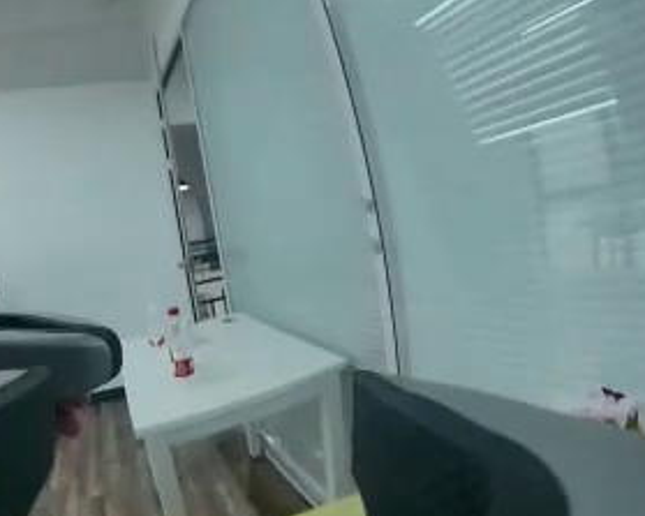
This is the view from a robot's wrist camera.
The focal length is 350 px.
A string stretched from the spot at (253, 3) to the spot at (236, 142) would measure 0.6 m.
From the spot at (183, 482) to the spot at (442, 318) it is 1.5 m.
Between the spot at (183, 482) and the spot at (151, 177), the more distant from the lens is the spot at (151, 177).
The spot at (253, 3) appears at a camera distance of 1.0 m.
The vector from the spot at (5, 38) to the spot at (262, 345) has a length of 3.0 m.
As far as I can tell, the spot at (236, 142) is 1.4 m from the camera.
The range offset of the spot at (5, 38) beyond the spot at (262, 345) is 0.4 m.
